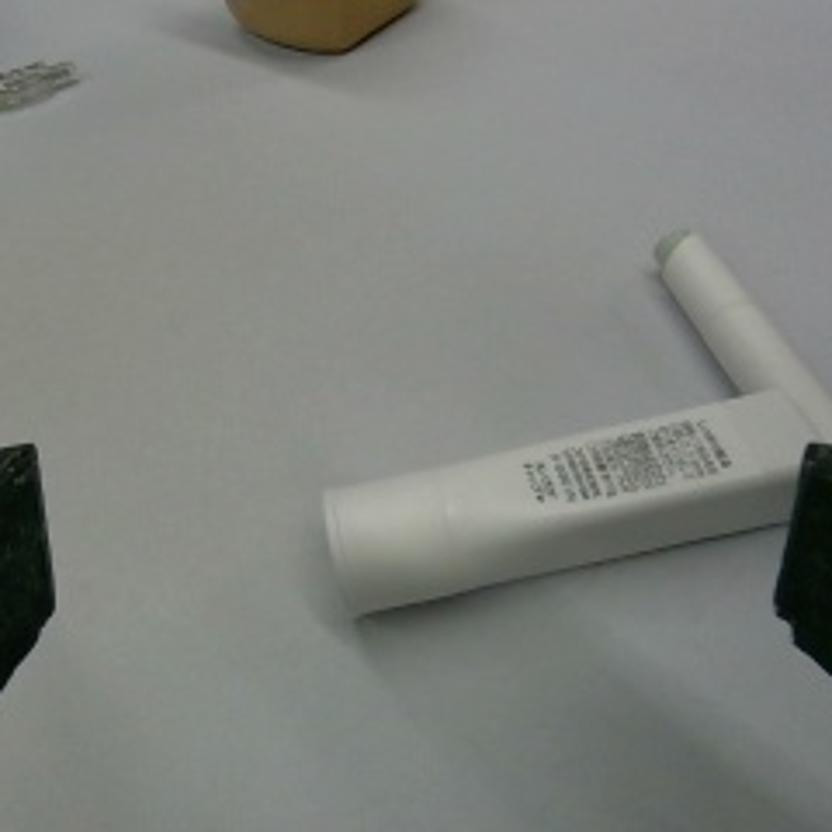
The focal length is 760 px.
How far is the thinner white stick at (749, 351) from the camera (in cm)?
15.7
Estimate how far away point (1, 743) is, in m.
0.144
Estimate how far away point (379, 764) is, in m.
0.129
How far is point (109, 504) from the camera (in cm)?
17.6
